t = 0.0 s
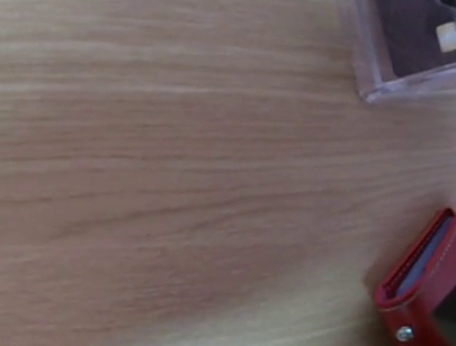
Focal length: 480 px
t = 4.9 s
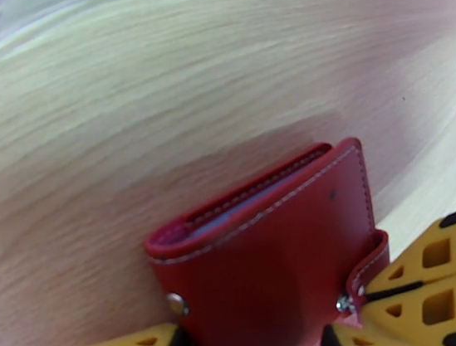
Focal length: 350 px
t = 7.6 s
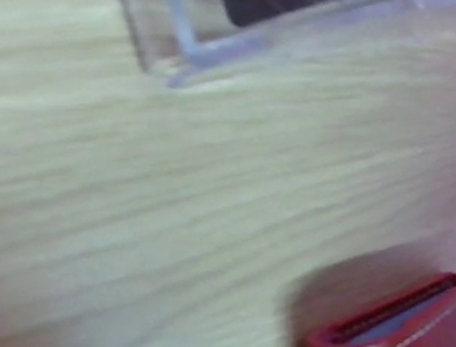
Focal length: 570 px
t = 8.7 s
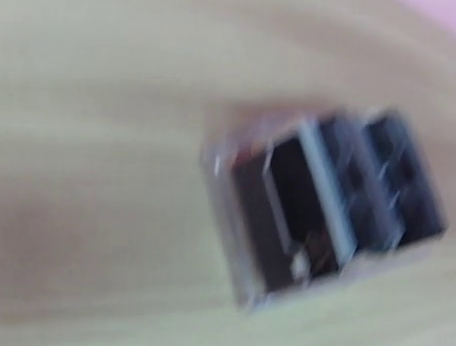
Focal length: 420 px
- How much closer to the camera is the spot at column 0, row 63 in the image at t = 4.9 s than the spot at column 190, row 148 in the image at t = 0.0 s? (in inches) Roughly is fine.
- 3 inches
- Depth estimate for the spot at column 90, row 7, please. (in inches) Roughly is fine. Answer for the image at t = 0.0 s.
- 6 inches
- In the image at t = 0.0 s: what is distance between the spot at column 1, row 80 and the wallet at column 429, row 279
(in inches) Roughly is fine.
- 7 inches
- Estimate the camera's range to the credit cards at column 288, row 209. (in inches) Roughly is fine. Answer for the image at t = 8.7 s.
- 9 inches
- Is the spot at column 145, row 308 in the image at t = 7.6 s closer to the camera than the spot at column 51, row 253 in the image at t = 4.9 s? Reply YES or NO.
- NO
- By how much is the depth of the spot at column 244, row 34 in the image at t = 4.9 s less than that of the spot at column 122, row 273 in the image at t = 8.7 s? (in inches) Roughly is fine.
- 5 inches
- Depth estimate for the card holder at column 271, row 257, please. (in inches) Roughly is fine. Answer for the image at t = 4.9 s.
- 3 inches
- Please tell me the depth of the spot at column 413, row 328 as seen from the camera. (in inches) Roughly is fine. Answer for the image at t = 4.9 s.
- 3 inches
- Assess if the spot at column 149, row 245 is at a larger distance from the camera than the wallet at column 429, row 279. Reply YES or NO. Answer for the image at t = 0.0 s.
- NO
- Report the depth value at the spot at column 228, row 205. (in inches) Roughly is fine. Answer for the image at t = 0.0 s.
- 6 inches
